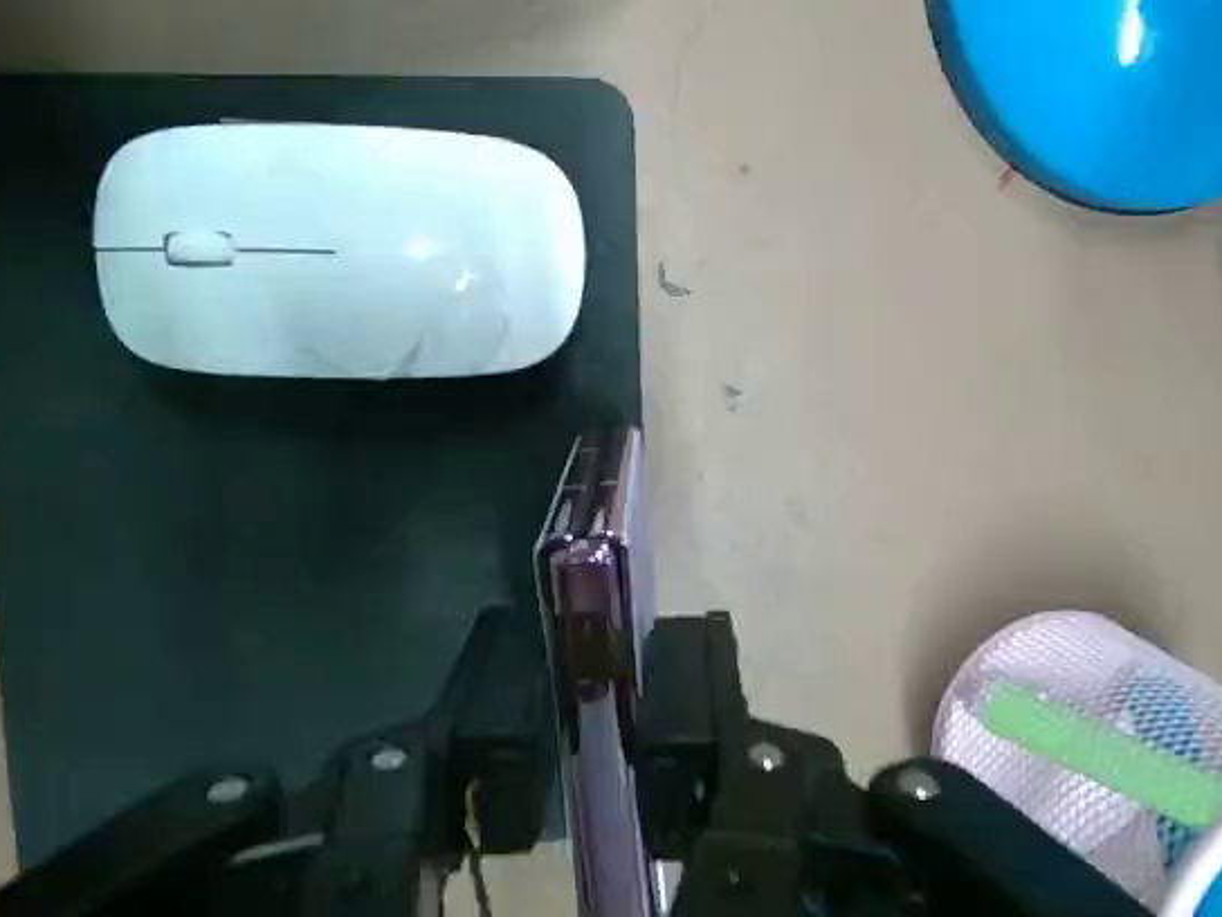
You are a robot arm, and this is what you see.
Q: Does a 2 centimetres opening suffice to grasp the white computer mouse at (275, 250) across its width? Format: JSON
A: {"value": false}
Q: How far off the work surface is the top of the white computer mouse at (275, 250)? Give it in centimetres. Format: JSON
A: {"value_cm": 2.5}
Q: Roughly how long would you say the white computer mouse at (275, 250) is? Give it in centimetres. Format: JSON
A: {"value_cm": 10.9}
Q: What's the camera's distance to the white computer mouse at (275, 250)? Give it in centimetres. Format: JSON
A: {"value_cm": 19.3}
